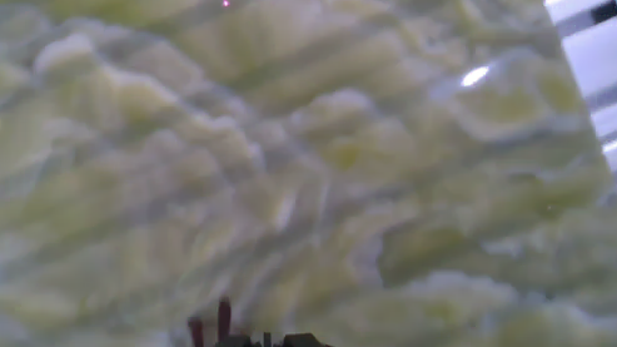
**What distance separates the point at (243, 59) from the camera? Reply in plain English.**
Along the camera's viewing axis, the point at (243, 59) is 27.7 centimetres out.

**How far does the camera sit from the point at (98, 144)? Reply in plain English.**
From the lens, the point at (98, 144) is about 27.6 centimetres away.

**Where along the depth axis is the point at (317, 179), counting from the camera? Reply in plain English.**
The depth of the point at (317, 179) is 28.1 centimetres.

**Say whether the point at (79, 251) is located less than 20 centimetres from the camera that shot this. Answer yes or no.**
no

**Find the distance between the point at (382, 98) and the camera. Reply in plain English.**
The camera is separated from the point at (382, 98) by 28.1 centimetres.

